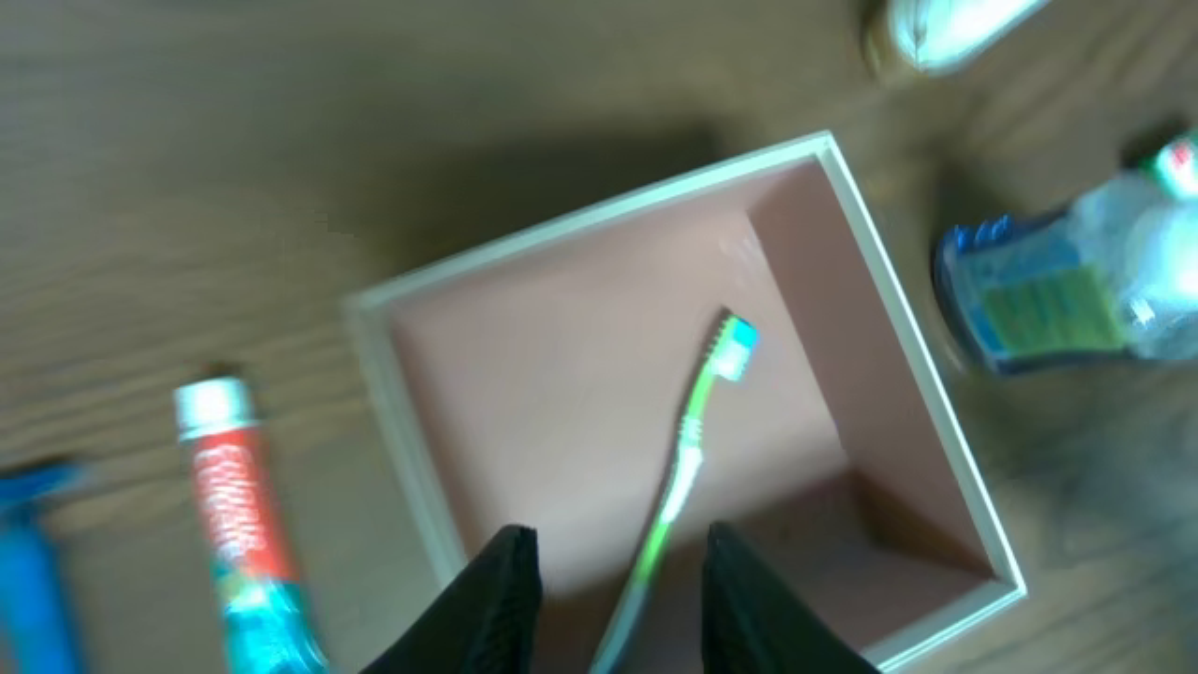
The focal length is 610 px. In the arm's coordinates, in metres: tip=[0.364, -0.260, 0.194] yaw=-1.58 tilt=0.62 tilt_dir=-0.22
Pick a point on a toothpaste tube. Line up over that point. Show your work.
Toothpaste tube: at (272, 646)
Going straight down, the gripper lands at: (537, 467)
Gap right in the image: about -0.112 m
Gap up in the image: about -0.076 m
Image right, in the arm's axes = (cos(yaw), sin(yaw)) = (cos(-1.58), sin(-1.58)) = (-0.009, -1.000)
Image up, in the arm's axes = (-sin(yaw), cos(yaw)) = (1.000, -0.009)
Move = gap right * image right + gap up * image up = -0.112 * (-0.009, -1.000) + (-0.076) * (1.000, -0.009) = (-0.075, 0.113) m
Goal = tip + move = (0.364, -0.260) + (-0.075, 0.113) = (0.289, -0.147) m
Distance to move = sqrt((-0.075)^2 + 0.113^2) = 0.136 m
Lined up already (within 0.02 m)? 0.136 >= 0.02, so no
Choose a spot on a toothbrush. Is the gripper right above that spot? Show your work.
Toothbrush: at (725, 358)
Going straight down, the gripper lands at: (537, 467)
Gap right in the image: about 0.092 m
Gap up in the image: about 0.055 m
Image right, in the arm's axes = (cos(yaw), sin(yaw)) = (cos(-1.58), sin(-1.58)) = (-0.009, -1.000)
Image up, in the arm's axes = (-sin(yaw), cos(yaw)) = (1.000, -0.009)
Move = gap right * image right + gap up * image up = 0.092 * (-0.009, -1.000) + 0.055 * (1.000, -0.009) = (0.054, -0.092) m
Goal = tip + move = (0.364, -0.260) + (0.054, -0.092) = (0.418, -0.352) m
Distance to move = sqrt(0.054^2 + (-0.092)^2) = 0.107 m
Lined up (within 0.02 m)? 0.107 >= 0.02, so no
